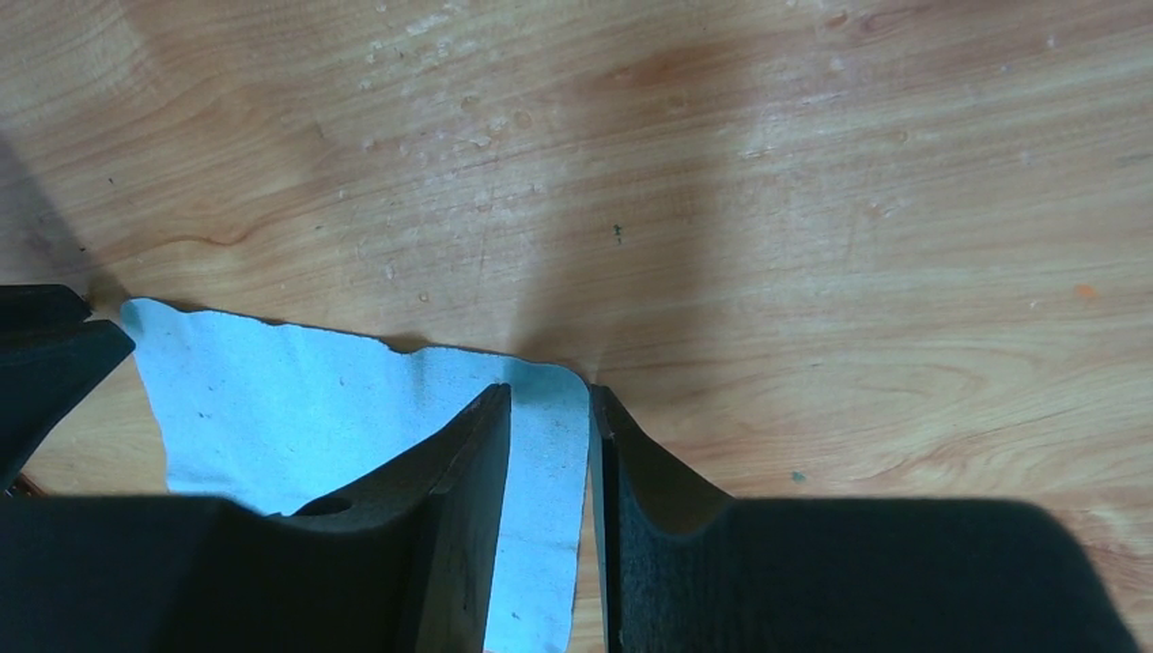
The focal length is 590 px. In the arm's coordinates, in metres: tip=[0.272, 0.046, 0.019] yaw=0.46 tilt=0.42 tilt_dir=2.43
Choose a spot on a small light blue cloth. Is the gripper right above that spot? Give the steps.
Small light blue cloth: at (290, 404)
Going straight down, the gripper lands at: (551, 390)
Gap right in the picture ≈ -0.079 m
Gap up in the picture ≈ -0.015 m
Picture right, in the arm's axes = (cos(yaw), sin(yaw)) = (cos(0.46), sin(0.46)) = (0.896, 0.444)
Picture up, in the arm's axes = (-sin(yaw), cos(yaw)) = (-0.444, 0.896)
Move = gap right × picture right + gap up × picture up = -0.079 × (0.896, 0.444) + (-0.015) × (-0.444, 0.896) = (-0.064, -0.049) m
Goal = tip + move = (0.272, 0.046) + (-0.064, -0.049) = (0.208, -0.003) m
Length of the move = √((-0.064)² + (-0.049)²) = 0.081 m
Lined up (within 0.02 m)? 0.081 ≥ 0.02, so no
